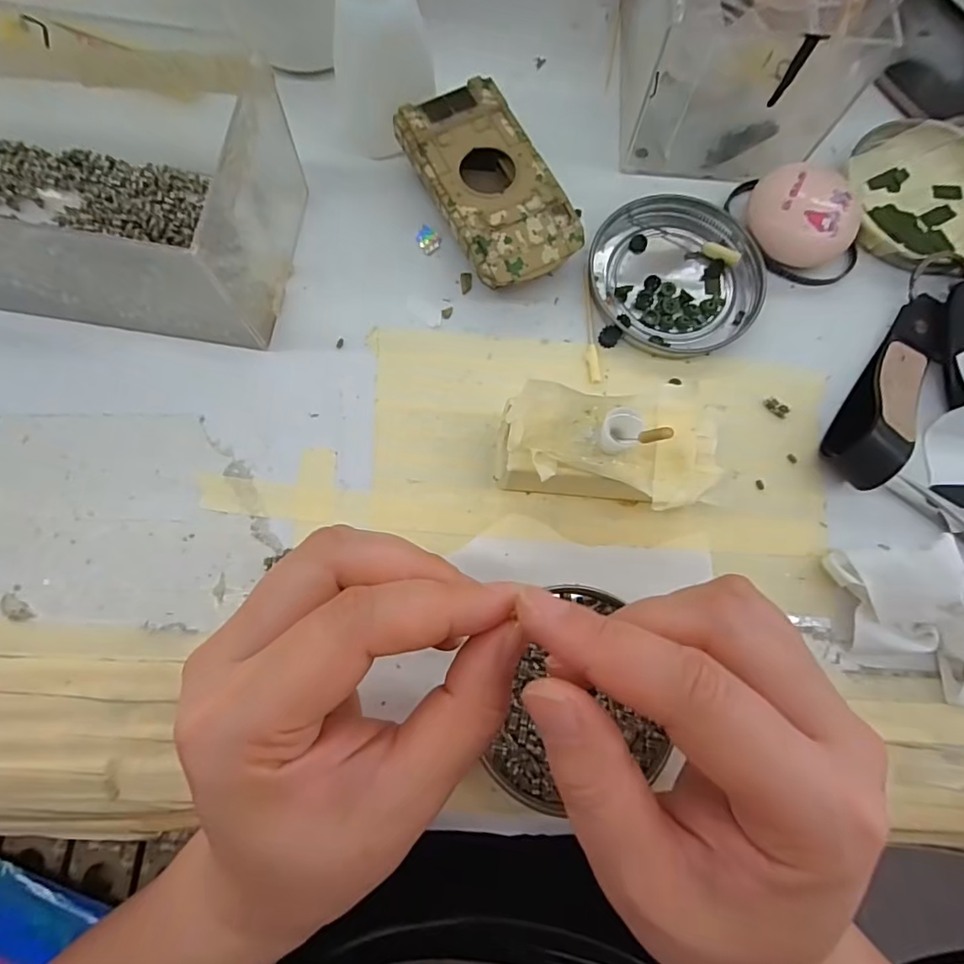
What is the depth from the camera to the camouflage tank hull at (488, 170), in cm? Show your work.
Edges: (441, 95), (545, 275)
True size across the view ≈ 9.6 cm
Apparent size = √((545 - 441)² + (275 - 95)²) = 208 px
Focal length ≈ 550 px
Distance from the camera = focal length · true size / apparent size = 550 · 9.6 / 208 = 25.4 cm
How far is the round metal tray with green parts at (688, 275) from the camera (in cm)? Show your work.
Edges: (587, 274), (766, 274)
True size across the view ≈ 8.3 cm
Apparent size = 766 - 587 = 179 px
Distance from the camera = focal length · true size / apparent size = 550 · 8.3 / 179 = 25.5 cm
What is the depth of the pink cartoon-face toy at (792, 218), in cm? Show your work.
Edges: (723, 207), (860, 207)
True size across the view ≈ 6.3 cm
Apparent size = 860 - 723 = 137 px
Distance from the camera = focal length · true size / apparent size = 550 · 6.3 / 137 = 25.3 cm
